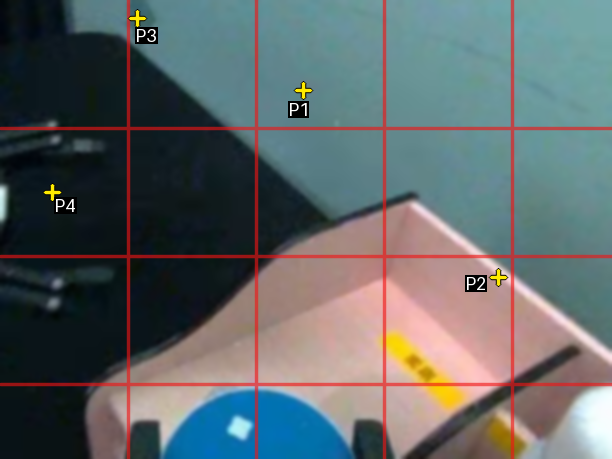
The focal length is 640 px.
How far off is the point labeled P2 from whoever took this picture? 30.9 cm
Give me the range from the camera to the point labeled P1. 53.9 cm
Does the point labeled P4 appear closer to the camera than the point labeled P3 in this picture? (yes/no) yes
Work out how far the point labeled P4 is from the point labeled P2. 37.4 cm
